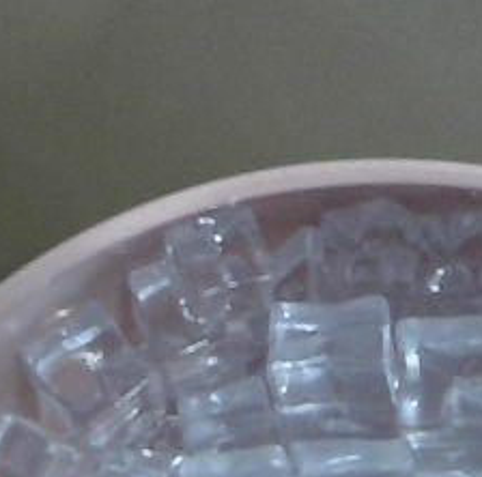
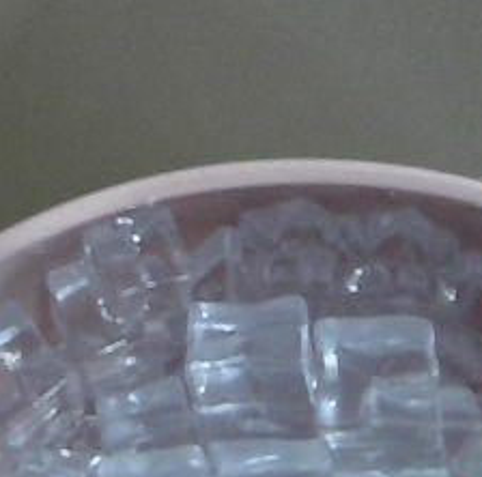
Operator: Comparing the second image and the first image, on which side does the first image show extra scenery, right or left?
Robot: left
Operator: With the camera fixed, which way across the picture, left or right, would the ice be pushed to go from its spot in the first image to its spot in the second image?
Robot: left
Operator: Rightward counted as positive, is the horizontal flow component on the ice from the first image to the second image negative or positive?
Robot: negative
